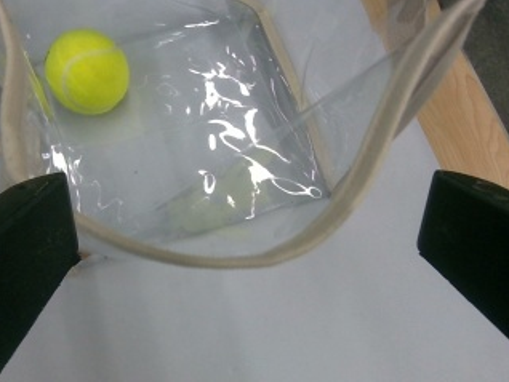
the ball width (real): 2.6 in.
